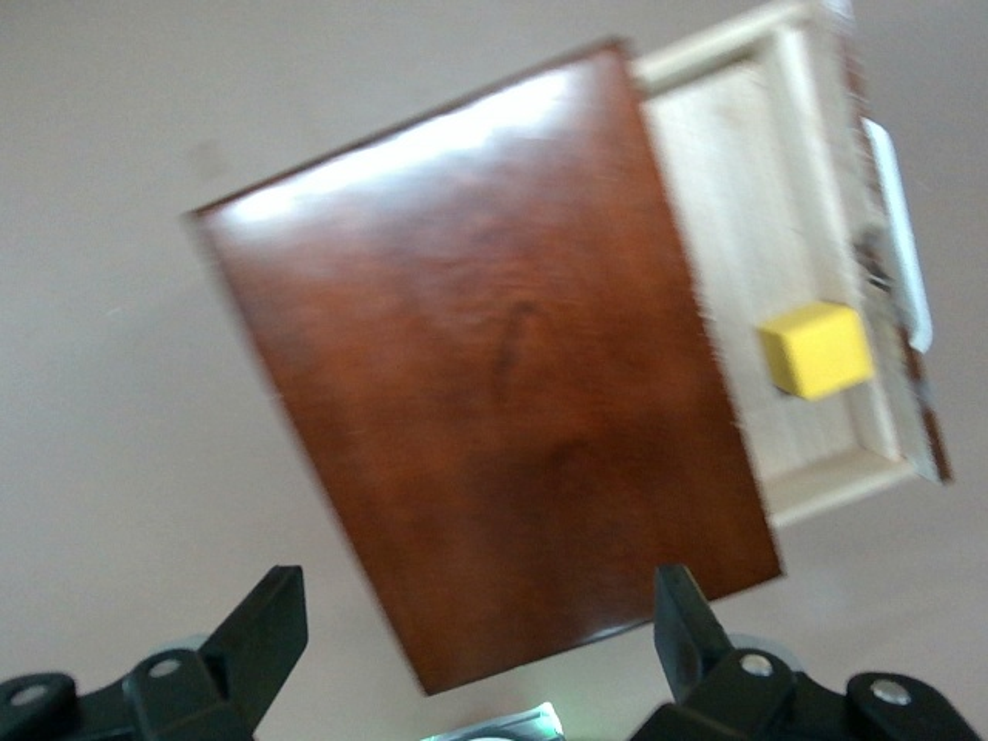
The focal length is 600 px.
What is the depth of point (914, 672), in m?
0.646
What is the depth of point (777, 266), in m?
0.428
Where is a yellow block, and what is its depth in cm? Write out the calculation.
Position in the image: (814, 346)
Endpoints: (803, 308), (831, 393)
Apparent size = sqrt((831 - 803)^2 + (393 - 308)^2) = 89 px
Actual size ≈ 6.3 cm
Distance from the camera = focal length * actual size / apparent size = 600 * 6.3 / 89 = 42.5 cm
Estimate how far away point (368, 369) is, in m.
0.350
